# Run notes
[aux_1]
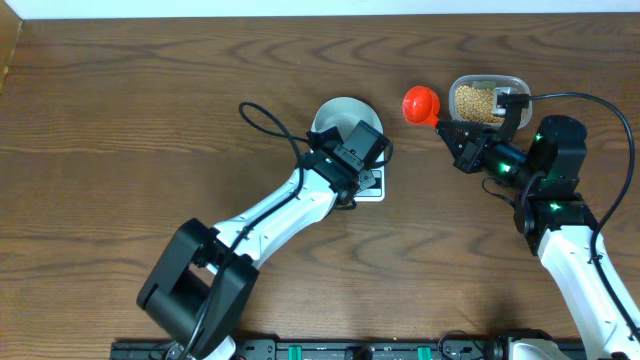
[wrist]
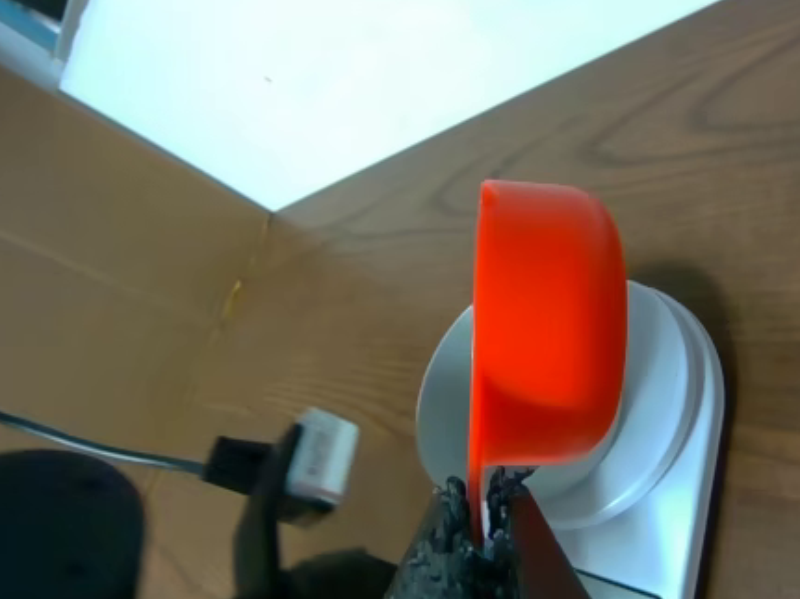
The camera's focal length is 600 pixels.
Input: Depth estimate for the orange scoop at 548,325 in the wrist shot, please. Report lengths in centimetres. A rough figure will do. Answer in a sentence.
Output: The camera sees the orange scoop at 548,325 in the wrist shot at a depth of 9cm.
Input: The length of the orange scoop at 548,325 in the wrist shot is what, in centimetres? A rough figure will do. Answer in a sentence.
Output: Measured end to end, the orange scoop at 548,325 in the wrist shot is approximately 5cm.
